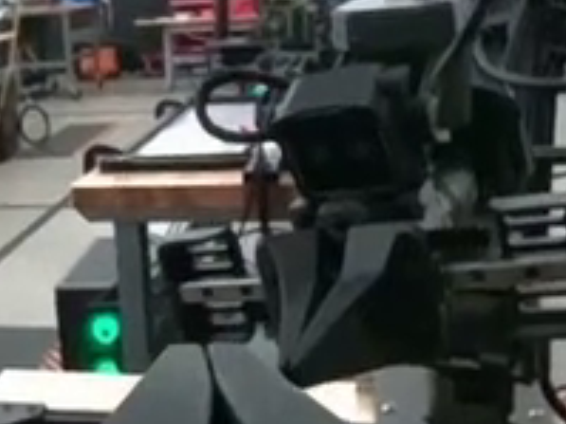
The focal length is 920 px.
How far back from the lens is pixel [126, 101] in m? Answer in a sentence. Pixel [126, 101] lies at roughly 5.84 m from the camera.
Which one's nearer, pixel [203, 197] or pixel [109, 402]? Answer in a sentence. Of pixel [203, 197] and pixel [109, 402], the lower depth value goes to pixel [109, 402].
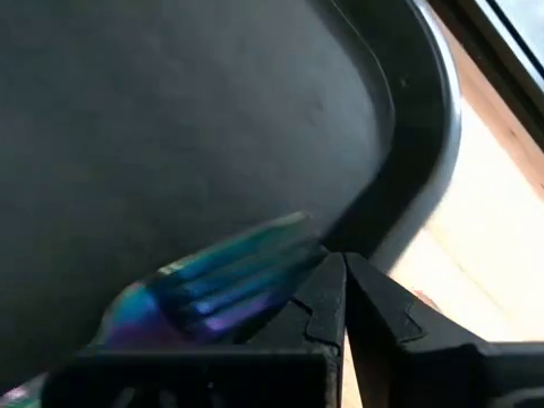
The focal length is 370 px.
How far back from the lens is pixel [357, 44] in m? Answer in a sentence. Pixel [357, 44] lies at roughly 0.16 m from the camera.
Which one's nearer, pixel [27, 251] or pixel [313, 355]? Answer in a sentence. Of pixel [27, 251] and pixel [313, 355], the lower depth value goes to pixel [313, 355].
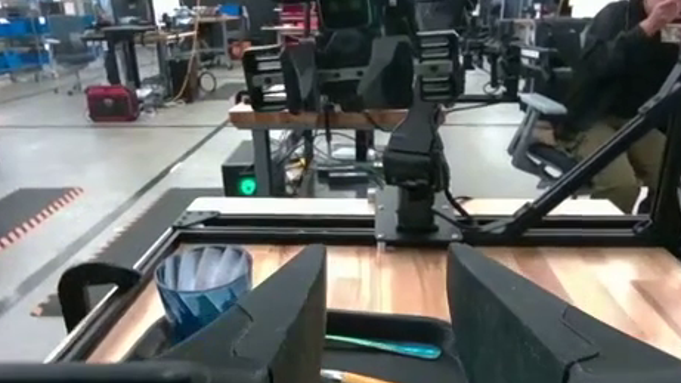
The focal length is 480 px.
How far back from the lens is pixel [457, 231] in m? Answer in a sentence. Pixel [457, 231] lies at roughly 0.72 m from the camera.
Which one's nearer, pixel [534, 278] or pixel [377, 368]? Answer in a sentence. Of pixel [534, 278] and pixel [377, 368], the lower depth value goes to pixel [377, 368].
